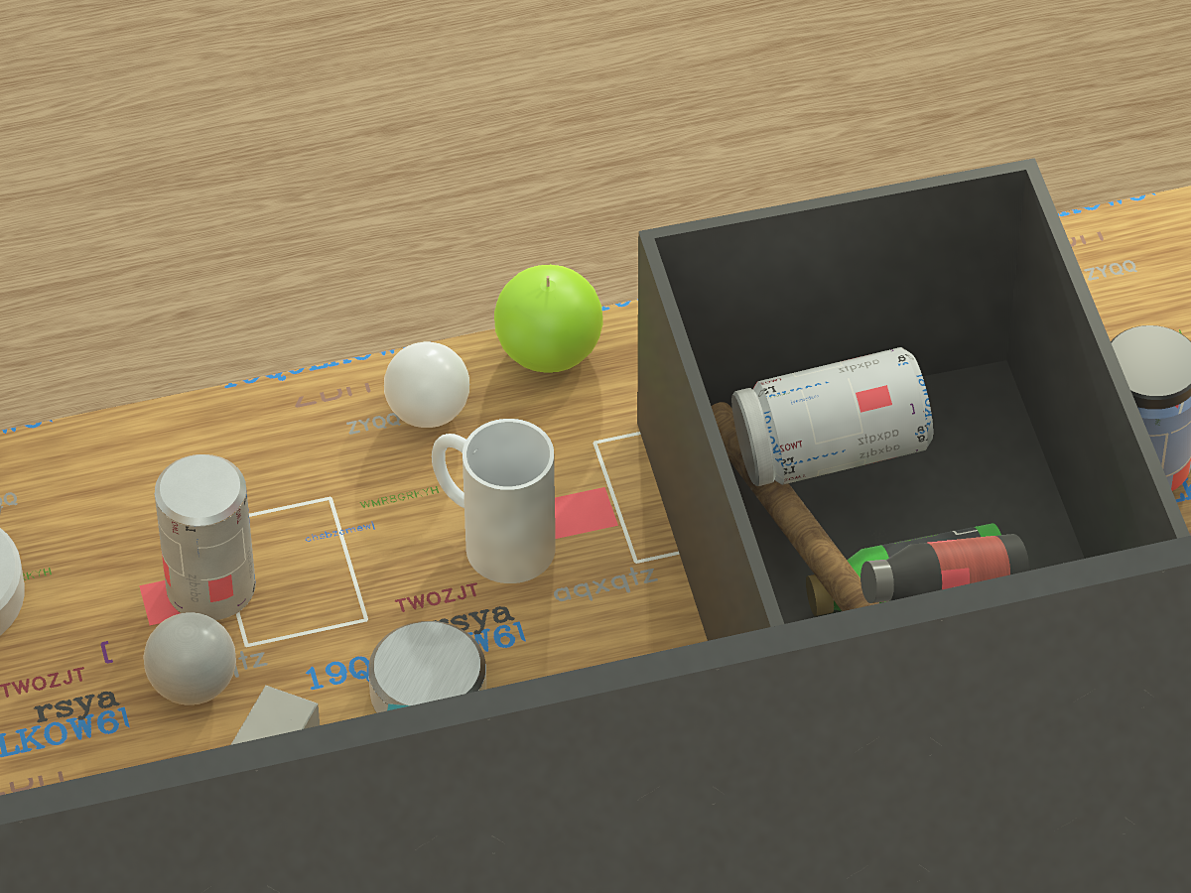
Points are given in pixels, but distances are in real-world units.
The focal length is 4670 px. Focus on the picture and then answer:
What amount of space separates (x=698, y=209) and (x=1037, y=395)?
1.107m

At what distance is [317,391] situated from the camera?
358.0 cm

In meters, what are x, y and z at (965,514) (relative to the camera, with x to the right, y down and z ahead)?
(0.277, 0.051, 3.498)

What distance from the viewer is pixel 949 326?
11.630 ft

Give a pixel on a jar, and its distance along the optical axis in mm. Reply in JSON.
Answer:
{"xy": [833, 418], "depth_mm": 3393}

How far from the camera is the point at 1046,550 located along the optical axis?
3.477 meters

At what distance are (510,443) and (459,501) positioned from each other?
0.071 m

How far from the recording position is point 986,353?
3.581 meters

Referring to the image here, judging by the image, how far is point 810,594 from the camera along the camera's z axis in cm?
341.9

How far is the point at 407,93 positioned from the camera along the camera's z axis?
468.4cm

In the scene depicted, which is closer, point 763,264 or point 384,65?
point 763,264

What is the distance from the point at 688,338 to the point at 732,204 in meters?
1.121

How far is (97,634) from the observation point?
3434 millimetres

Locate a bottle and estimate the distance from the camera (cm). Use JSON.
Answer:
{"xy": [942, 567], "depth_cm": 328.9}

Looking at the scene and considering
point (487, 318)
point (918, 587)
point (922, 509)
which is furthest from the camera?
point (487, 318)

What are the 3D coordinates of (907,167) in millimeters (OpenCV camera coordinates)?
(308, -276, 4619)

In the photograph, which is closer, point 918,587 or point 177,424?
point 918,587

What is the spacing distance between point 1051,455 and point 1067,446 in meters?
0.053

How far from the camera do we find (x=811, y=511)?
3501 mm
